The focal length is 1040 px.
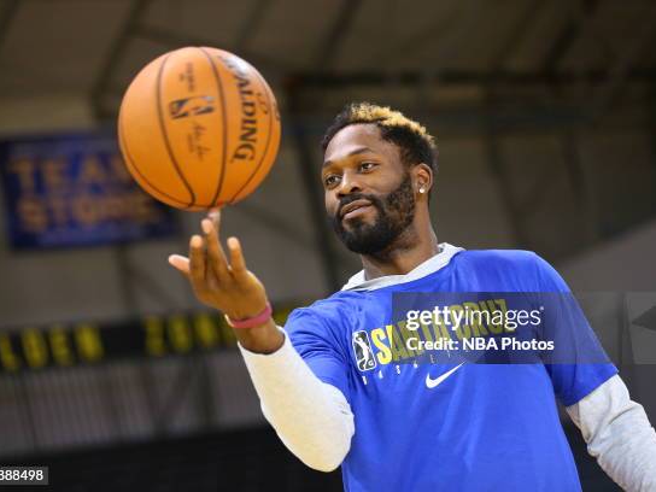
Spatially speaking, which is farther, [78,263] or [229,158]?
[78,263]

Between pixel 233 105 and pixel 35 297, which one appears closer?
pixel 233 105

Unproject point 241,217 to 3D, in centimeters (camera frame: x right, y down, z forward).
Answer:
(-115, -38, 1379)

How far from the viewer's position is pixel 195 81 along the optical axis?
2.47m

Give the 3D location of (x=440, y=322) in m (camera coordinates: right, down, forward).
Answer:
(0.26, 0.18, 2.38)

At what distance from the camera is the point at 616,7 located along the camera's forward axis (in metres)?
13.6

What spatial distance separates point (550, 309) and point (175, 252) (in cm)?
1111

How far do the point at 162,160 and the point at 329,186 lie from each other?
1.35 feet

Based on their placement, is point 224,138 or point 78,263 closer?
point 224,138

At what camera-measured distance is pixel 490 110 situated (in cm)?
1425

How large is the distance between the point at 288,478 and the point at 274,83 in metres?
5.83

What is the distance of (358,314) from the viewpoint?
7.97ft

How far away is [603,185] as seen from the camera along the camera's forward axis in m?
13.8

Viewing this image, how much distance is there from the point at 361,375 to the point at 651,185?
12.2 m

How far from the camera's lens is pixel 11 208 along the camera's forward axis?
11.8 meters

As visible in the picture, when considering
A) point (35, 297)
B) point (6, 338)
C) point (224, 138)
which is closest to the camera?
point (224, 138)

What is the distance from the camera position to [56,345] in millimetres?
10533

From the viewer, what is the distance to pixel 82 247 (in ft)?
41.3

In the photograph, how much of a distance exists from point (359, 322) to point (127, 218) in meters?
10.3

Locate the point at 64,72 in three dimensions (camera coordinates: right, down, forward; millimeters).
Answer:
(-3273, -2149, 12852)

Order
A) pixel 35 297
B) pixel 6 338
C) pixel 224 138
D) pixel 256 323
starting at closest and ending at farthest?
pixel 256 323 → pixel 224 138 → pixel 6 338 → pixel 35 297

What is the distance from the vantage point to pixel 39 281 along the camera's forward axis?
41.7 feet

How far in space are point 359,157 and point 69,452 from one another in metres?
8.66
